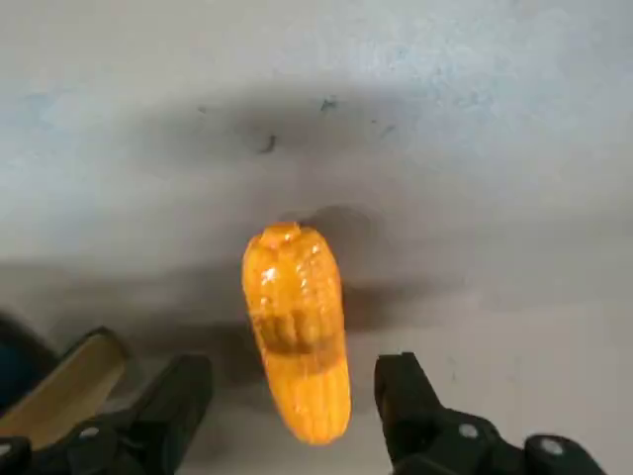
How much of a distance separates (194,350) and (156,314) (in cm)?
3.2

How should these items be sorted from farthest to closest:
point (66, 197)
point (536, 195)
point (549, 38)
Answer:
1. point (66, 197)
2. point (536, 195)
3. point (549, 38)

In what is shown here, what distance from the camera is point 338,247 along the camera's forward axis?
8.05 inches

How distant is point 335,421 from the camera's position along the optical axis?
0.203 metres

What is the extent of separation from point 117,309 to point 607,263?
274mm

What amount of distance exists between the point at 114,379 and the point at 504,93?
260mm

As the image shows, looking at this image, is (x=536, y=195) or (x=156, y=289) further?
(x=156, y=289)

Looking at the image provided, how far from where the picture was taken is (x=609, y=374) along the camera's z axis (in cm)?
21.5

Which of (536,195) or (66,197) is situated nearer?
(536,195)

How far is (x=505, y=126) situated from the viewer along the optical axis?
0.177m

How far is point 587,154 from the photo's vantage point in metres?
0.178

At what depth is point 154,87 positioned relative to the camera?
185 millimetres

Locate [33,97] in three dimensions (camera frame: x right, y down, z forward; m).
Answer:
(-0.145, -0.073, 0.192)

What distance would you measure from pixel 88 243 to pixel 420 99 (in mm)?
196

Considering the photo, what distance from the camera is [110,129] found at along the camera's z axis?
0.194 meters

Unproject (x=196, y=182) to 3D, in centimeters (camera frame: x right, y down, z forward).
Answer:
(-6.4, -3.1, 20.0)

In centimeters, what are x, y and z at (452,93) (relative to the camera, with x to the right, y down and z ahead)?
(6.1, -6.8, 17.4)

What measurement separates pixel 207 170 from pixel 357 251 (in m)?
0.089

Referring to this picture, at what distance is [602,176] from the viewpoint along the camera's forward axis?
181mm

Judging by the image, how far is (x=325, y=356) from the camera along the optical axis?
184mm

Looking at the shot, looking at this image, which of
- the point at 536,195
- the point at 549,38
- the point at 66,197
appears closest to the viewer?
the point at 549,38

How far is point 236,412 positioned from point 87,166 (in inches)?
6.81

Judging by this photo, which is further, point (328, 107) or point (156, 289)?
point (156, 289)
